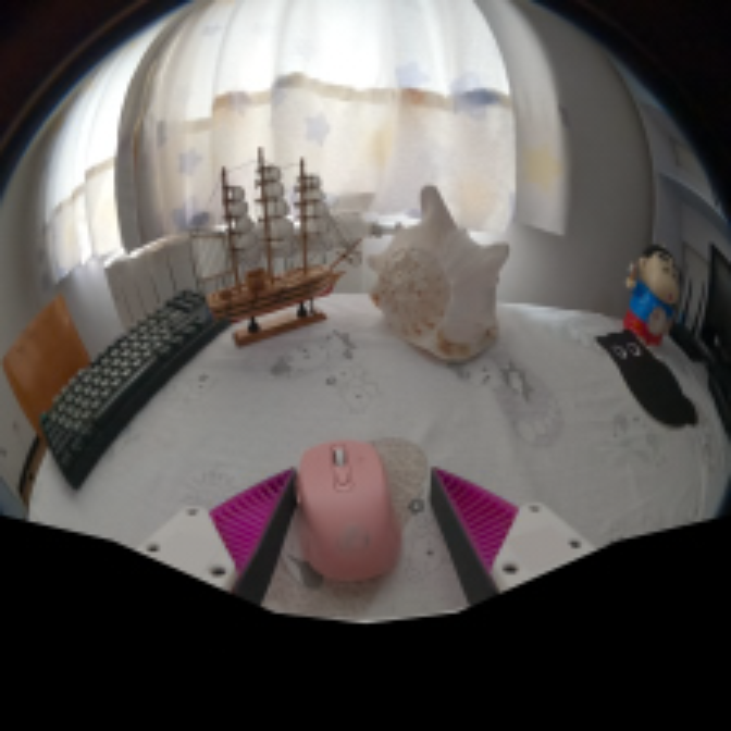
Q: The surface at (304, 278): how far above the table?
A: 6.7 centimeters.
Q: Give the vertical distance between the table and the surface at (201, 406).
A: 0.0 centimeters.
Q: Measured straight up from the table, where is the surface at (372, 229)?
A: 7.4 centimeters.
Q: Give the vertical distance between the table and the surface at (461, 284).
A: 8.3 centimeters.
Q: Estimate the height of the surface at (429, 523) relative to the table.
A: 0.0 centimeters.
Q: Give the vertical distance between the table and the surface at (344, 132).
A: 30.4 centimeters.
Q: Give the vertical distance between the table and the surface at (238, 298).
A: 6.7 centimeters.
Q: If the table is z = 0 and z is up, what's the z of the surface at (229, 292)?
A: 7.3 centimeters.
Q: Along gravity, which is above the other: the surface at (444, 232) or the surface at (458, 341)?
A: The surface at (444, 232).
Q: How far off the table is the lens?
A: 18.9 centimeters.
